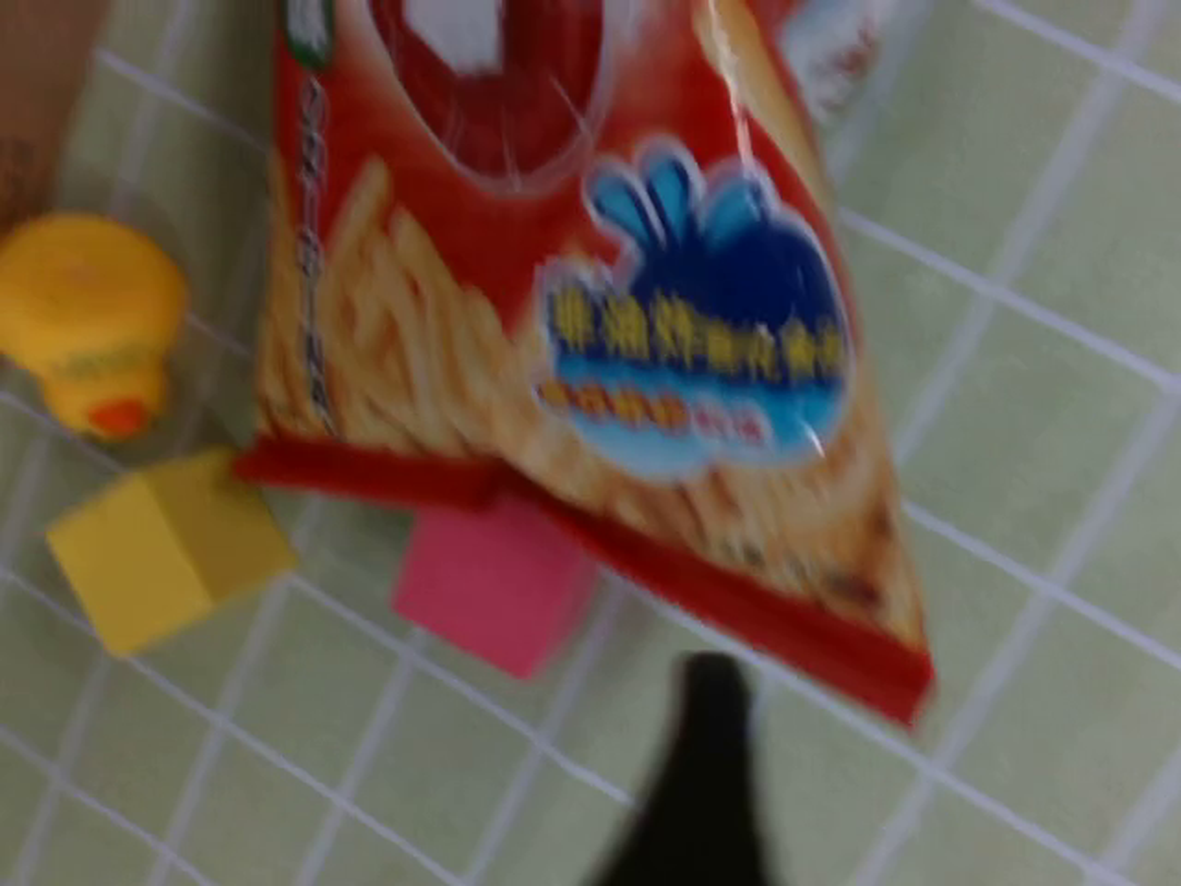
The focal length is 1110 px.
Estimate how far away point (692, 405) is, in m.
0.17
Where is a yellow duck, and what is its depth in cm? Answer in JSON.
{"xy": [83, 314], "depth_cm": 25.5}
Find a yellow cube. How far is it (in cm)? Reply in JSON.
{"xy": [165, 549], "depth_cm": 25.5}
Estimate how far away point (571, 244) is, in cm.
17.7
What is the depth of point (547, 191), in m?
0.18
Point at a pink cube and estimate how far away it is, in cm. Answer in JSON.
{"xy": [488, 582], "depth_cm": 23.3}
